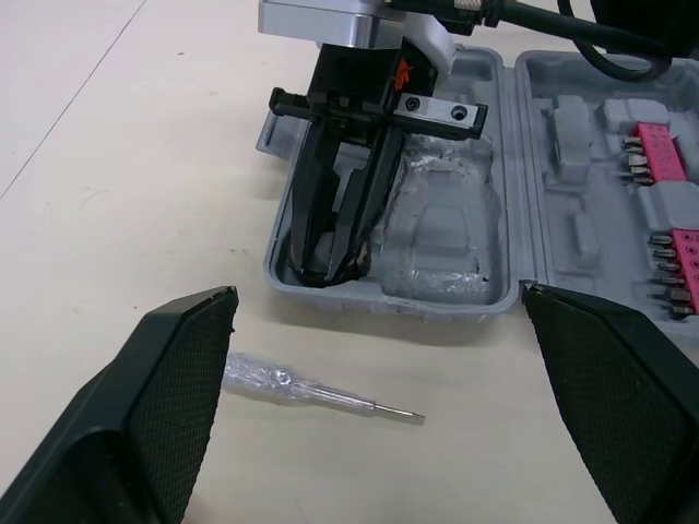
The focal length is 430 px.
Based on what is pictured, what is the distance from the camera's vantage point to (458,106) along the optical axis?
174 mm

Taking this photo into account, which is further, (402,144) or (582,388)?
(402,144)

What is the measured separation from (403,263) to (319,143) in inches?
2.80

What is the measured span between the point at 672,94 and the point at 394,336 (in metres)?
0.245

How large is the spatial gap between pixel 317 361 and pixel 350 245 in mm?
57

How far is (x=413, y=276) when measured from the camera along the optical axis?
21.1cm

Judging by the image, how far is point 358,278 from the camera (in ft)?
0.686

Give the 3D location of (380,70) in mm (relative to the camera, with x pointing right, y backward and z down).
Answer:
(14, -171, -77)

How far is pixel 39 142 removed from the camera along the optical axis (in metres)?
0.315

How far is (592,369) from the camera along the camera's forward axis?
7.6cm

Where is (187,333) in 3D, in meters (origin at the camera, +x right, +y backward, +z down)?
(-0.028, -0.074, 0.012)

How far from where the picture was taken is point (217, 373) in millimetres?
90

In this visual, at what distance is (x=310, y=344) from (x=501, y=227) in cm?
11.4

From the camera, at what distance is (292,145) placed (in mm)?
241

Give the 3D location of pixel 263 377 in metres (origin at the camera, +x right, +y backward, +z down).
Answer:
(-0.038, -0.198, 0.053)

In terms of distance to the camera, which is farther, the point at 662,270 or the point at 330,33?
the point at 662,270

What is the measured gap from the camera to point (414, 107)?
0.590ft

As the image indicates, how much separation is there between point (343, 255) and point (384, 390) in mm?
63

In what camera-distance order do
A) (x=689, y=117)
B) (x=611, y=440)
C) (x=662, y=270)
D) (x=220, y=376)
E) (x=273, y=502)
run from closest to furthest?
(x=611, y=440) < (x=220, y=376) < (x=273, y=502) < (x=662, y=270) < (x=689, y=117)

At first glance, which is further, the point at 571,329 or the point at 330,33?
the point at 330,33

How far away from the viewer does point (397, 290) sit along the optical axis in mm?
207

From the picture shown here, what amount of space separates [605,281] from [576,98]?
4.83 inches

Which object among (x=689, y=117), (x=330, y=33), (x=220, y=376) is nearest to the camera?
(x=220, y=376)
